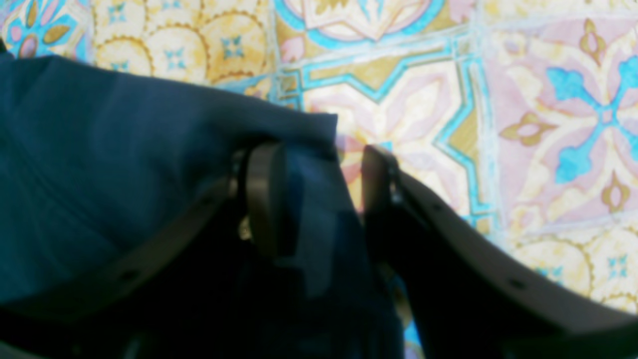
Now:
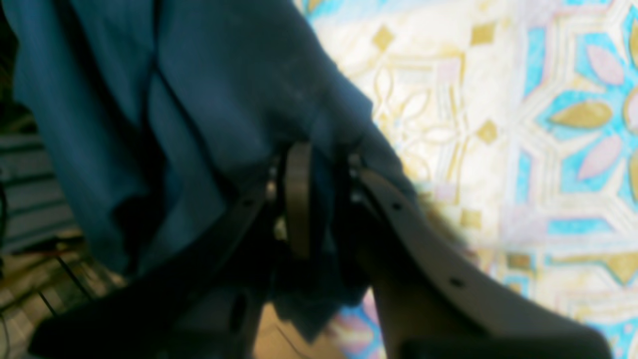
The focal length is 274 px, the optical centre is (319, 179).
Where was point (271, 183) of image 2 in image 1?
on the gripper
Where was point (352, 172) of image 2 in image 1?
on the gripper
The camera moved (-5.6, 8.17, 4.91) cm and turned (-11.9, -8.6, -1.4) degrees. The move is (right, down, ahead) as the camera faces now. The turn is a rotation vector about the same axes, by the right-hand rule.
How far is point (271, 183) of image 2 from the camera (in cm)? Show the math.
Match in image 1: it moves with the camera, so can't triangulate
Depth by eye: about 9.3 cm
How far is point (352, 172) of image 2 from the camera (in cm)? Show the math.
Match in image 1: it moves with the camera, so can't triangulate
Depth by eye: about 9.7 cm
